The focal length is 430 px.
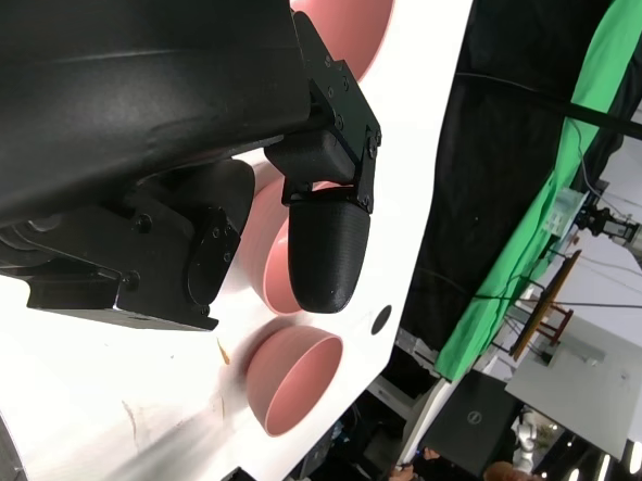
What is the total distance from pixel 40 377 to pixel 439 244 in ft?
3.005

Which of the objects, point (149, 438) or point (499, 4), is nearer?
point (149, 438)

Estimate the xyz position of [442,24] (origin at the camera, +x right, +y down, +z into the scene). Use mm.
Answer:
(125, -222, 435)

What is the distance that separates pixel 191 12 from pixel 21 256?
4.9 centimetres

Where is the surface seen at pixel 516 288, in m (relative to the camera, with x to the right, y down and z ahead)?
(0.537, 0.131, 1.184)

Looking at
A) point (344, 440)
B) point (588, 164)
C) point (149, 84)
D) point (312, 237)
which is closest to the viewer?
point (149, 84)

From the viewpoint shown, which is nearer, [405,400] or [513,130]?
[513,130]

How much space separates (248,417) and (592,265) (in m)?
1.992

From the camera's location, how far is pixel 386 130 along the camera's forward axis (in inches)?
17.56

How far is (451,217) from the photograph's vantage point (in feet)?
3.248

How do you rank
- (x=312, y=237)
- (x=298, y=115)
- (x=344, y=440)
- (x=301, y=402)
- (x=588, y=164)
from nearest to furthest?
1. (x=298, y=115)
2. (x=312, y=237)
3. (x=301, y=402)
4. (x=588, y=164)
5. (x=344, y=440)

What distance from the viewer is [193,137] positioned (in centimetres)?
6.8

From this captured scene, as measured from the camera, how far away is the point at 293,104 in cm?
8.5

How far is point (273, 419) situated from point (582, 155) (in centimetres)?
88.5

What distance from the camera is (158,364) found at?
33.4 cm

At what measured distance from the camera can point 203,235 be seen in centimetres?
10.7

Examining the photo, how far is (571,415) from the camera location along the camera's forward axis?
1373 mm

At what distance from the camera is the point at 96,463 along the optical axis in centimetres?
32.9

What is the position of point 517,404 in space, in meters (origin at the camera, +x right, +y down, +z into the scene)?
(0.701, 0.586, 1.539)

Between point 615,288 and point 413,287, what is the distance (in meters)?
1.358

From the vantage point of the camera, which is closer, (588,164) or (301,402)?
(301,402)

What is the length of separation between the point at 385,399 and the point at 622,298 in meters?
1.243

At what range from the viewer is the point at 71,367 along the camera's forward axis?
26.7 cm
